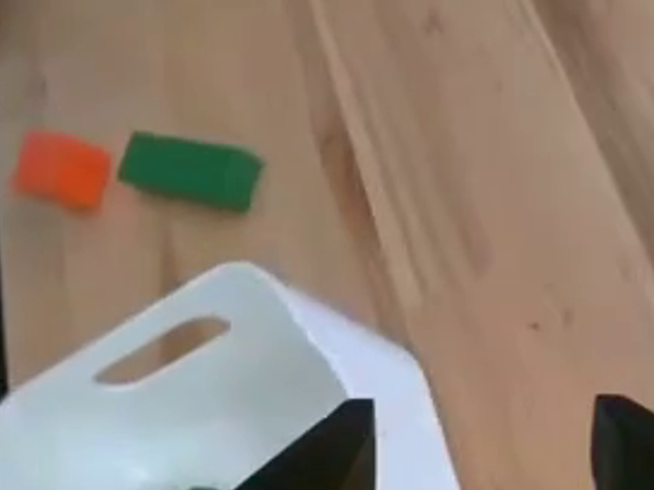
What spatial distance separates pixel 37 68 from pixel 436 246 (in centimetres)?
29.8

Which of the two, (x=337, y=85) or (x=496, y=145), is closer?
(x=496, y=145)

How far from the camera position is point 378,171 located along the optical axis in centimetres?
30.7

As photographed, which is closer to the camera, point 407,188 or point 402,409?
point 402,409

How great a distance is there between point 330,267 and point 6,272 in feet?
0.719

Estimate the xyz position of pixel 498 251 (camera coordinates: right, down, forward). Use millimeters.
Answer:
(60, 2, 266)

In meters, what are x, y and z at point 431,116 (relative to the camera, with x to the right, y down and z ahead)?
(0.041, -0.049, 0.299)

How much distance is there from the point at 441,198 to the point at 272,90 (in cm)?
10.7

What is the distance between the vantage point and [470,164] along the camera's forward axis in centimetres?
28.3

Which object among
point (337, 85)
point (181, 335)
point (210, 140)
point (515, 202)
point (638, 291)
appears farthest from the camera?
point (210, 140)

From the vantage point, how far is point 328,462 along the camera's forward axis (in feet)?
0.274

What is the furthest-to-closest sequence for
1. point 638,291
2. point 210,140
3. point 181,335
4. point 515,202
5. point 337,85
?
point 210,140
point 337,85
point 181,335
point 515,202
point 638,291

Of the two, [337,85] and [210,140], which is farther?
[210,140]

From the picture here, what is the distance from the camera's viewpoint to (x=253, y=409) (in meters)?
0.304

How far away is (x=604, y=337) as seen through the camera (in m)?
0.235

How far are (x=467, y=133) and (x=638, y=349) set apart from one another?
103 millimetres

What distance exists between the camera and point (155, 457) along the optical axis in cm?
31.3

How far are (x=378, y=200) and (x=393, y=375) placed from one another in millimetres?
79

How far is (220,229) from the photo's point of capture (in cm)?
35.1

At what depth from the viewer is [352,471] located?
0.083 metres

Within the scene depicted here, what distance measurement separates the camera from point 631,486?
84mm

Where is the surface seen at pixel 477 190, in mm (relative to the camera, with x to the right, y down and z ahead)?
(54, -19, 278)

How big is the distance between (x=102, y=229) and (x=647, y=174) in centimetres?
26.5
